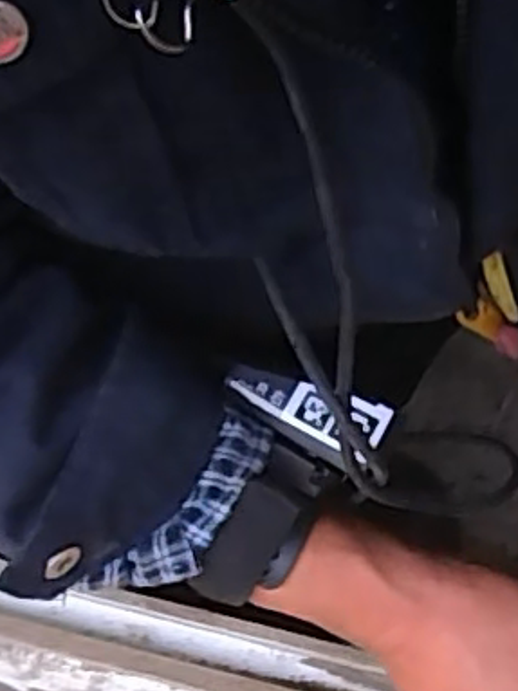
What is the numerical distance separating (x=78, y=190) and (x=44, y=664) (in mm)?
284

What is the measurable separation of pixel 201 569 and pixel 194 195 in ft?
0.436

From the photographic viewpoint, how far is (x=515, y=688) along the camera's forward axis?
0.353m

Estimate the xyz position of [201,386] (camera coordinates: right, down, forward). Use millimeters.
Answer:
(-22, 16, 381)

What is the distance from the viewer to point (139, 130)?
286 mm

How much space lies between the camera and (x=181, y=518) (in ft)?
1.164

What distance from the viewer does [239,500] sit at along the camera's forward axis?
0.357 meters

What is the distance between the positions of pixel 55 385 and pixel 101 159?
95 millimetres

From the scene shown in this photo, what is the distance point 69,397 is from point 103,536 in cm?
5.0

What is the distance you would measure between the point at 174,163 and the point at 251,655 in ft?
0.902

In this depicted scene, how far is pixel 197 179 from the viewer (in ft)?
1.051

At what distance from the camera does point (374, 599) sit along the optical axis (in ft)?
1.194

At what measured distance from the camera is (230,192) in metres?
0.336

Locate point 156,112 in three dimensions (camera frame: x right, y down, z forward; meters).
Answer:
(-0.028, -0.064, 0.281)

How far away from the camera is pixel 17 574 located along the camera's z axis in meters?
0.322

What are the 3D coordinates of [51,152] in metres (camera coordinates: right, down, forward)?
(-0.056, -0.052, 0.278)

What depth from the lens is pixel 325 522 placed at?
0.372m
